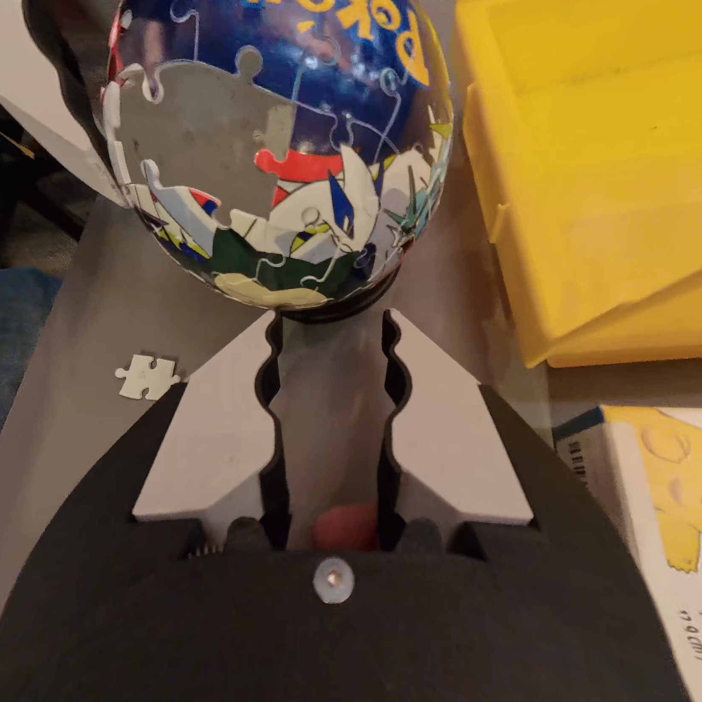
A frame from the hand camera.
Prompt: Given 0.2 m, is the point at (224, 416) nearer the camera than that?
Response: yes

Prompt: Between the point at (144, 444) and the point at (643, 550), which is at greater depth?
Response: Farther: the point at (643, 550)

Prompt: depth check: the point at (6, 373) beyond the point at (211, 425)?
Response: yes

